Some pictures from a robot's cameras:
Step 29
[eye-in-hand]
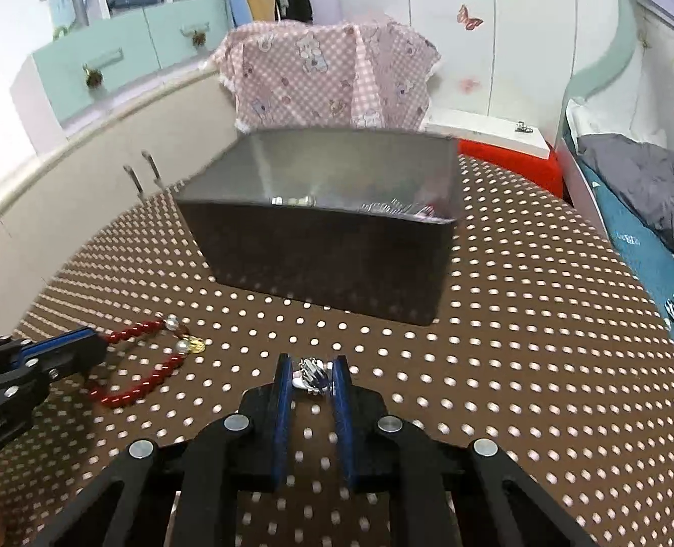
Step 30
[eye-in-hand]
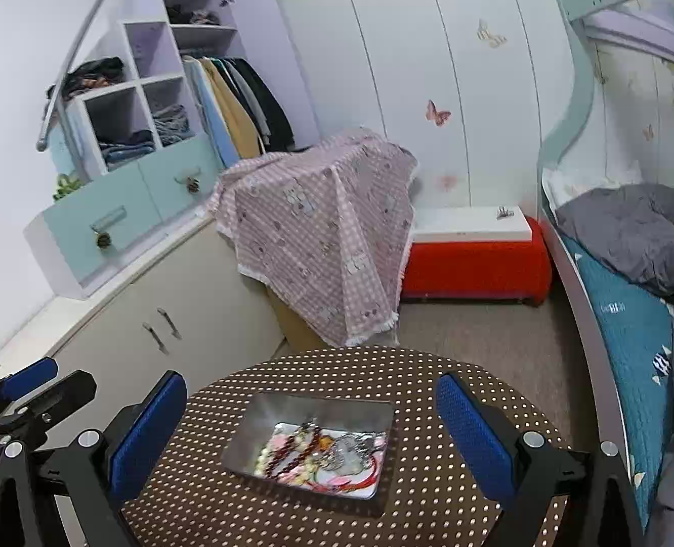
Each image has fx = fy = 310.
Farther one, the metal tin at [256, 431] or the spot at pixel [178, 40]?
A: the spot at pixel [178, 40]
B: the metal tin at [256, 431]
A: the spot at pixel [178, 40]
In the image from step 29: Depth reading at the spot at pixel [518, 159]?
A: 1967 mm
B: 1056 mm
B: 1056 mm
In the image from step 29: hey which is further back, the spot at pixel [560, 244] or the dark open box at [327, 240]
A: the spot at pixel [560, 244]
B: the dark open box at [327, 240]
A: the spot at pixel [560, 244]
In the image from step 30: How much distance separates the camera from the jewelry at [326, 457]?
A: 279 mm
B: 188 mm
A: 279 mm
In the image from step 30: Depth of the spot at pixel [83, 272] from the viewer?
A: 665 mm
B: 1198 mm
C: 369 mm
A: 665 mm
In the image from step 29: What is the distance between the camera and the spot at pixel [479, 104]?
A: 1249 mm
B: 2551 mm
A: 1249 mm
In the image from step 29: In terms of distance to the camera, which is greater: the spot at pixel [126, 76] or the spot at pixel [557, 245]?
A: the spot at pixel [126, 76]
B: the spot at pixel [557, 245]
A: the spot at pixel [126, 76]
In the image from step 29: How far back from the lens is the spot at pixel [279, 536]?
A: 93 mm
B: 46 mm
A: 93 mm
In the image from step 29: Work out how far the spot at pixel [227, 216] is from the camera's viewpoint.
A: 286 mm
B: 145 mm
B: 145 mm
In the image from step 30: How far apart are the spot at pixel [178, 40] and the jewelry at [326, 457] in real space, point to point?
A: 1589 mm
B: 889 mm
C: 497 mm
A: 1589 mm
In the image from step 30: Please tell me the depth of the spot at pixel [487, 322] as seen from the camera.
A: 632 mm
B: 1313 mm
B: 1313 mm
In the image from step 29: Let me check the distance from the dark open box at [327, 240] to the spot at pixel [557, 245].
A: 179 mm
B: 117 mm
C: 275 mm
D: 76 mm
A: 179 mm
